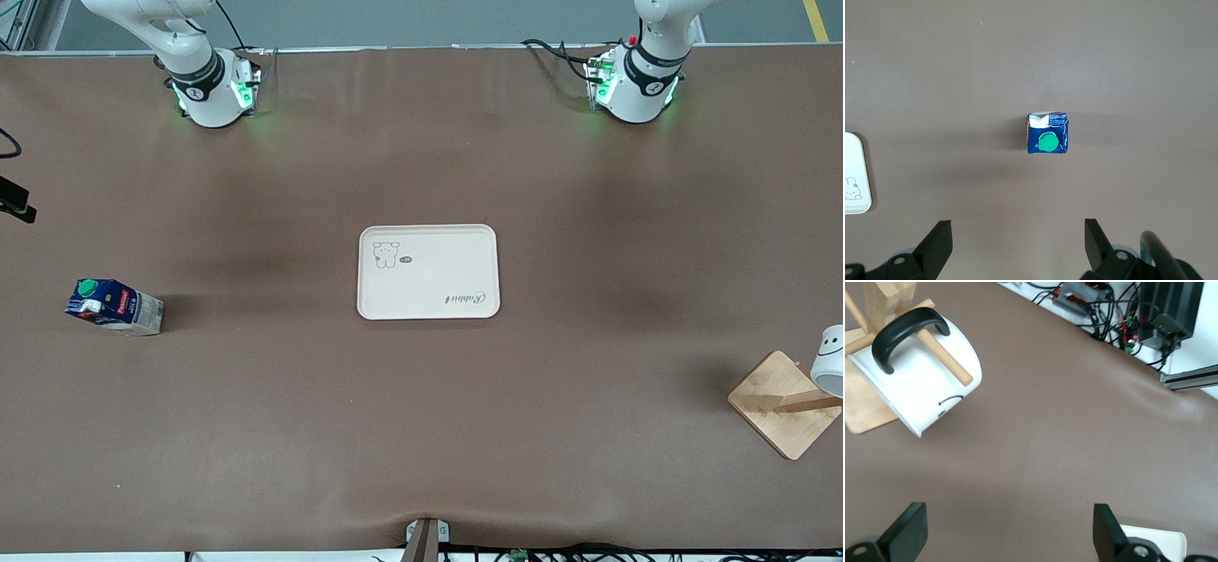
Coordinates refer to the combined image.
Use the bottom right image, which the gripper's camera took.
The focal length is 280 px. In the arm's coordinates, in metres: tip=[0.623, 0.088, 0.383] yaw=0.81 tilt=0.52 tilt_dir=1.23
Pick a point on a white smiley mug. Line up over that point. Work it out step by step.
White smiley mug: at (920, 383)
Going straight down, the gripper lands at: (924, 470)
Gap right in the image ≈ -0.042 m
Gap up in the image ≈ 0.097 m
Image right, in the arm's axes = (cos(yaw), sin(yaw)) = (cos(0.81), sin(0.81)) = (0.689, 0.724)
Image up, in the arm's axes = (-sin(yaw), cos(yaw)) = (-0.724, 0.689)
Move = gap right · image right + gap up · image up = -0.042 · (0.689, 0.724) + 0.097 · (-0.724, 0.689) = (-0.099, 0.036) m
Goal = tip + move = (0.623, 0.088) + (-0.099, 0.036) = (0.524, 0.124) m
Distance to move = √((-0.099)² + 0.036²) = 0.105 m
Lined up to begin with (within 0.02 m)? 0.105 ≥ 0.02, so no
